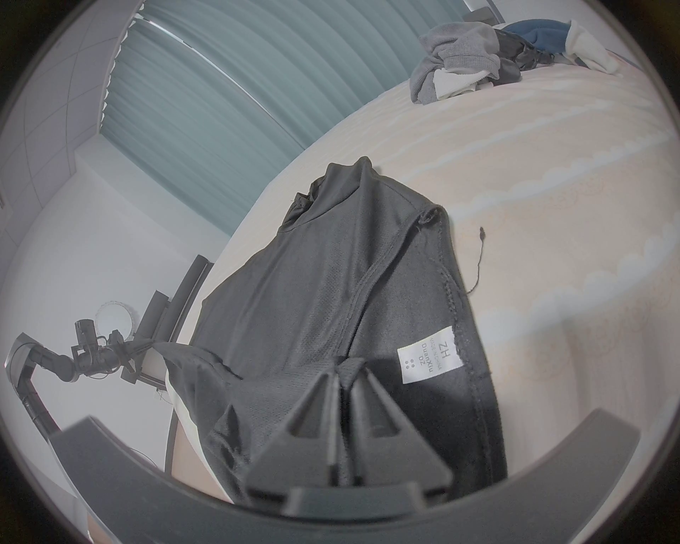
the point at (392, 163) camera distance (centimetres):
20
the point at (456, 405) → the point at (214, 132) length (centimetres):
211
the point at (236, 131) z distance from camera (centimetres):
122
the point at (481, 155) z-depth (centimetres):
12
